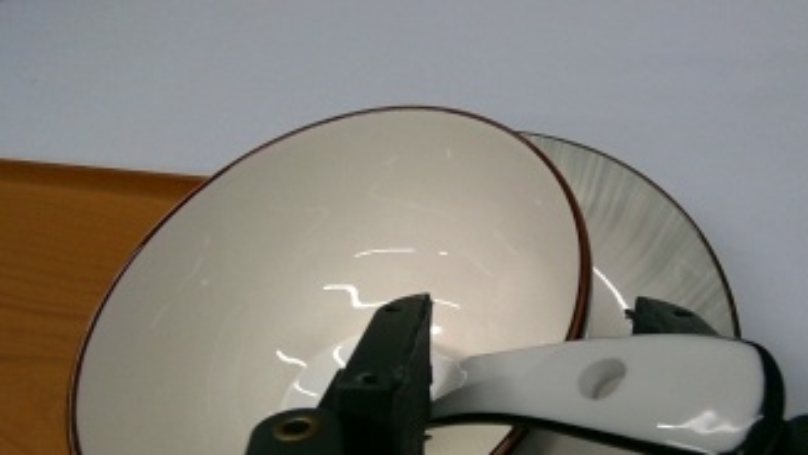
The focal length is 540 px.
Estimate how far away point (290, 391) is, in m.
0.167
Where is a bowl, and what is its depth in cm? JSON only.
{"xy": [401, 201], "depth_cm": 15.6}
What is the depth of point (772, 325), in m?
0.167
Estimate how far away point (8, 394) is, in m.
0.219
